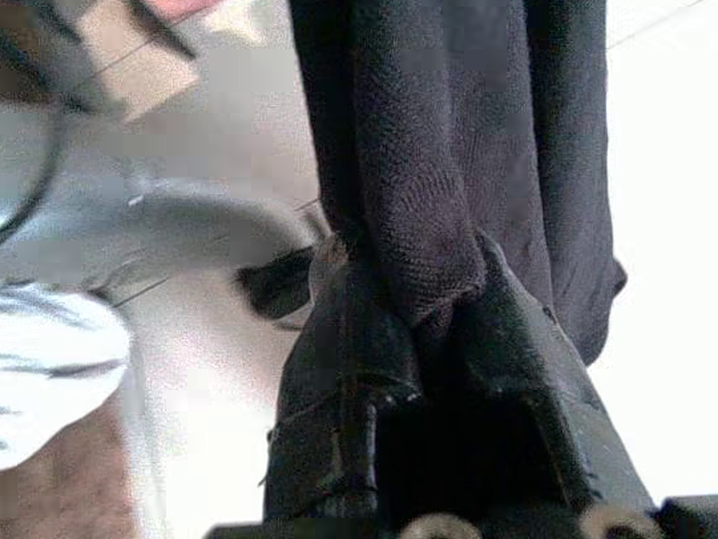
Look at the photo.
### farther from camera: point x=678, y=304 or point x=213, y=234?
Point x=678, y=304.

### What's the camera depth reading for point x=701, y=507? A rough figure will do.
5 centimetres.

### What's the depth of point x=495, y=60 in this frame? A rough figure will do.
11 centimetres.

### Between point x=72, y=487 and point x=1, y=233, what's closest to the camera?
Point x=1, y=233.

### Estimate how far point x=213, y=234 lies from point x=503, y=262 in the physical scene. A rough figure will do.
29 centimetres.

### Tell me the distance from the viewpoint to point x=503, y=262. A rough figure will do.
7 centimetres.

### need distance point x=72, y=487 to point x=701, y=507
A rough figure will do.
81 centimetres.

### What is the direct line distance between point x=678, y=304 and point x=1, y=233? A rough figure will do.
67 centimetres.

